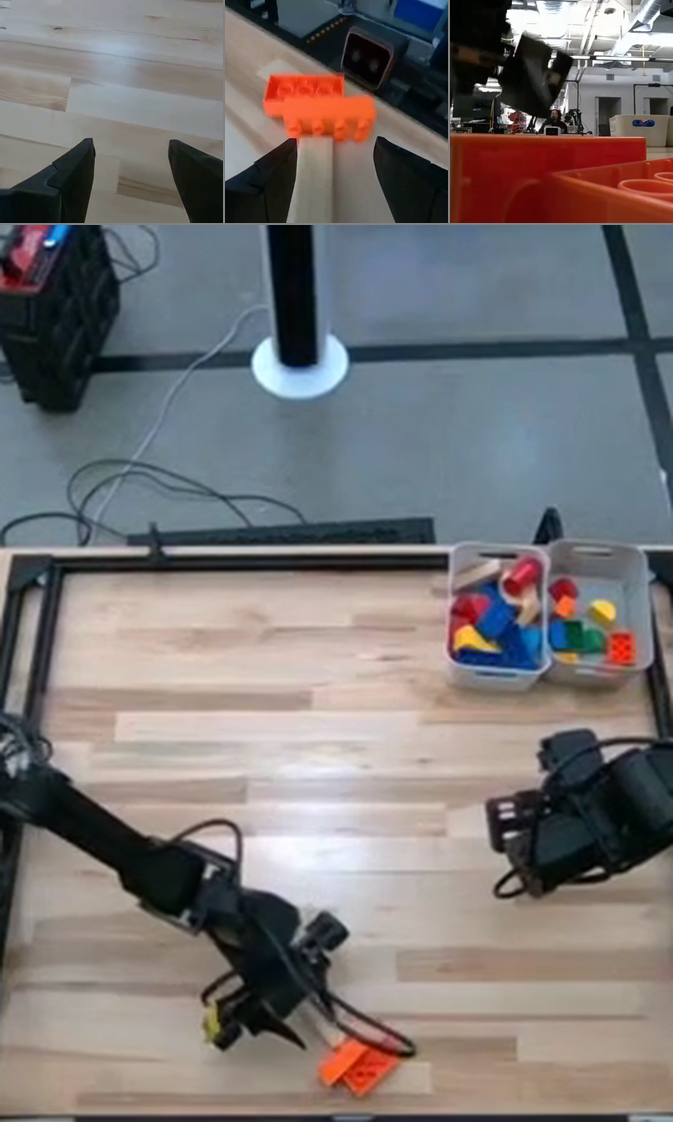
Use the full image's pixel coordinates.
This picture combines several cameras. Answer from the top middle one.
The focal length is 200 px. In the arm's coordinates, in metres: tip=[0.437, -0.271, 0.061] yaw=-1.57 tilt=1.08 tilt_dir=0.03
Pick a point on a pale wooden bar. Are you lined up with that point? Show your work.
Pale wooden bar: pixel (313, 179)
Going straight down, the gripper lands at: (333, 181)
Error right in the image ≈ -0.015 m
Error up in the image ≈ 0.001 m
Image right, in the arm's axes = (cos(yaw), sin(yaw)) = (cos(-1.57), sin(-1.57)) = (0.001, -1.000)
Image up, in the arm's axes = (-sin(yaw), cos(yaw)) = (1.000, 0.001)
Move = error right × image right + error up × image up = -0.015 × (0.001, -1.000) + 0.001 × (1.000, 0.001) = (0.001, 0.015) m
New position = tip + move = (0.437, -0.271) + (0.001, 0.015) = (0.438, -0.256) m
Distance to move = √(0.001² + 0.015²) = 0.015 m
Lined up (within 0.02 m)? 0.015 < 0.02, so yes
